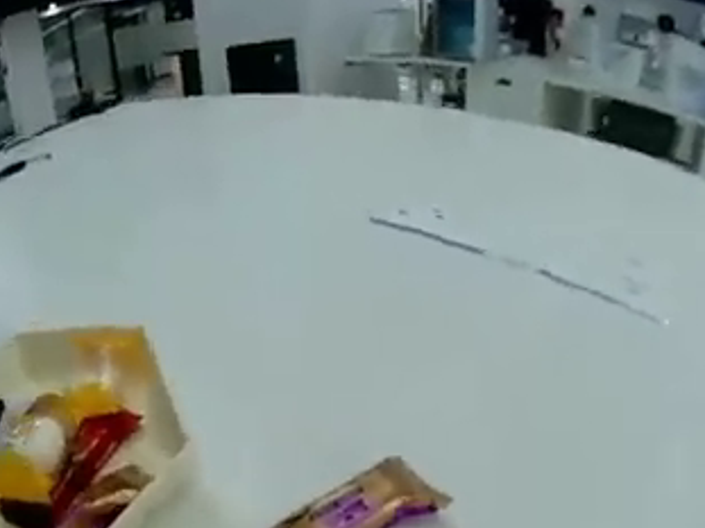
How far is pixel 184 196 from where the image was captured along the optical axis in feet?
1.913

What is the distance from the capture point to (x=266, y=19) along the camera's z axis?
9.067 ft

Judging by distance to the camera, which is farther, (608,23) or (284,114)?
(608,23)

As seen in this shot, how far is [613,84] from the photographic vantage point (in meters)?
1.863

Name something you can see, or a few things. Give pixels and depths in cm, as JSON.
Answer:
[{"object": "purple-and-tan snack packet", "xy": [347, 515], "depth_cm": 17.8}]

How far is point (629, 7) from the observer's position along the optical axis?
4531mm

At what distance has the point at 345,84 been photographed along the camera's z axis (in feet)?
9.982

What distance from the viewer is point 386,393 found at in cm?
26.5

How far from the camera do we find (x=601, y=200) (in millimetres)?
540

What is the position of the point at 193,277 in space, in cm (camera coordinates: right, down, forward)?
(-13.5, 0.8, 39.3)

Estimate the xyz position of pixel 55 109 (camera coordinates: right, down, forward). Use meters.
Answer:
(-3.628, -2.153, 4.948)

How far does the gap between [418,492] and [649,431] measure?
15.1cm

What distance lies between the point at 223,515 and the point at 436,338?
0.176 meters

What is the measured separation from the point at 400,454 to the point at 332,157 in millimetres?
519

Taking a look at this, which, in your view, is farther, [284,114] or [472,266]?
[284,114]

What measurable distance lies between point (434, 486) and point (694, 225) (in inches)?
20.70

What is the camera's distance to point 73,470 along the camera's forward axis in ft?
0.643

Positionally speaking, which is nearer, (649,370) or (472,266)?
(649,370)
